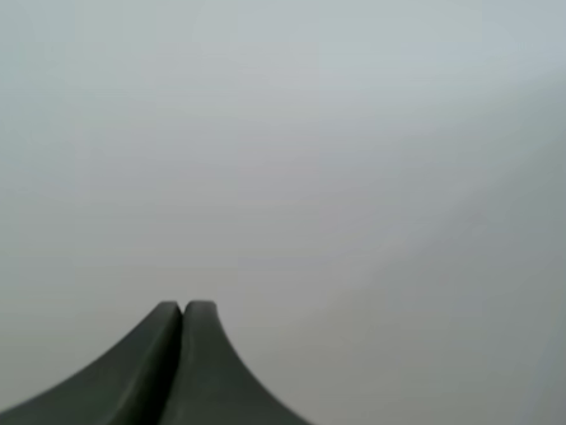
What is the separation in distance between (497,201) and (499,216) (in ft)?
0.05

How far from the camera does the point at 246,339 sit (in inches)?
19.34

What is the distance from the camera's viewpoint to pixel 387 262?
19.70 inches

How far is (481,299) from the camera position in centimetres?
50.4

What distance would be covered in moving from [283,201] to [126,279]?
175 millimetres

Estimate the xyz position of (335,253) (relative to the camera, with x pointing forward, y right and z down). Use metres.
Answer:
(0.498, 0.051, 0.040)

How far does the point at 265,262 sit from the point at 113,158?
186 millimetres

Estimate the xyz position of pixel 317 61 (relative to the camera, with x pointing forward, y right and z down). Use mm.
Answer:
(507, 35, -156)

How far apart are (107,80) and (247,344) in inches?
12.00

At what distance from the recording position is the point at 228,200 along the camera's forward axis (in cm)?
49.4

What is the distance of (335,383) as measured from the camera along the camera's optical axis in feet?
1.62

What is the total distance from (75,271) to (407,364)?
341mm

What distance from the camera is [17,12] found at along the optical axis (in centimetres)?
49.4

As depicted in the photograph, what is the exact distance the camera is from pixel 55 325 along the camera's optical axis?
48.0 centimetres

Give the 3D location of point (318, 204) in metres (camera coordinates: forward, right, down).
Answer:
(0.499, 0.035, -0.009)

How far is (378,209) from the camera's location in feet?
1.65

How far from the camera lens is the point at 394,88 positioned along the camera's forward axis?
0.51m

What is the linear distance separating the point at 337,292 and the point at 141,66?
0.30m
